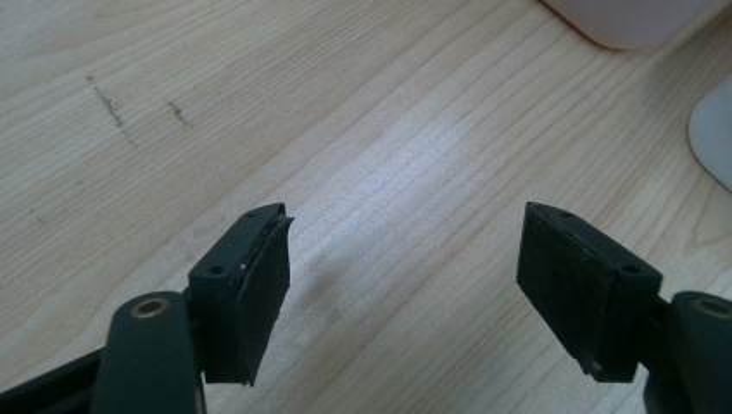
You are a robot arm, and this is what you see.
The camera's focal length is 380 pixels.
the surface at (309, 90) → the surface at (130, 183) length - 8 cm.
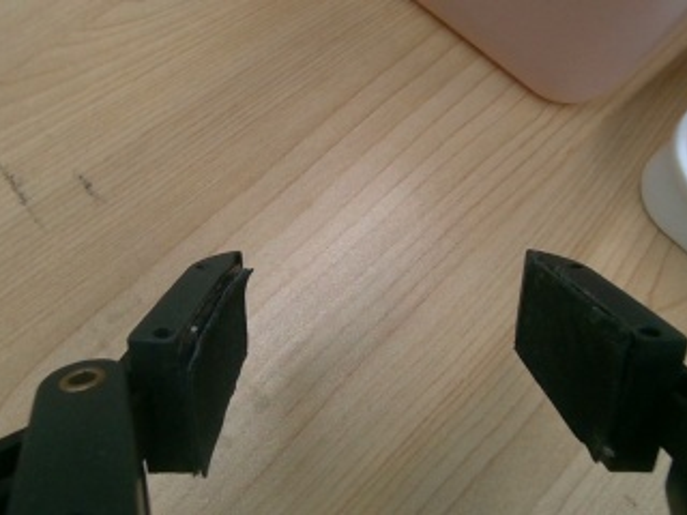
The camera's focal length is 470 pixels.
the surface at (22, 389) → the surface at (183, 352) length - 12 cm.
